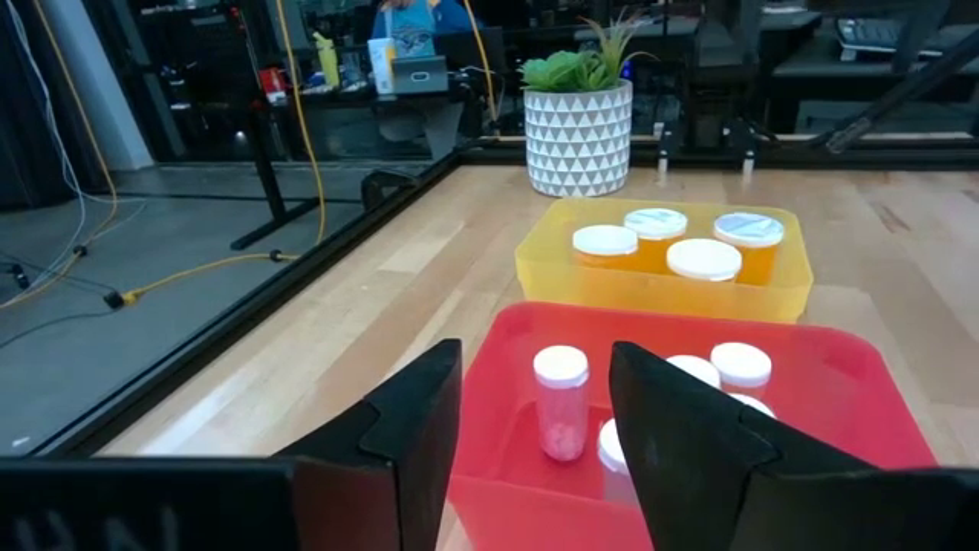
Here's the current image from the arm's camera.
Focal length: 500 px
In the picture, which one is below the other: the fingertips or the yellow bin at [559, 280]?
The fingertips.
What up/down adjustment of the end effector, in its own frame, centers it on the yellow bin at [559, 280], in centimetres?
5.9 cm down.
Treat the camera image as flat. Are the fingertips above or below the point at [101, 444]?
Above.
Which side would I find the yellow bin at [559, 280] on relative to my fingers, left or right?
Right.
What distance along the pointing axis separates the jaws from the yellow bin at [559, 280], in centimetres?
Approximately 21.8 cm.
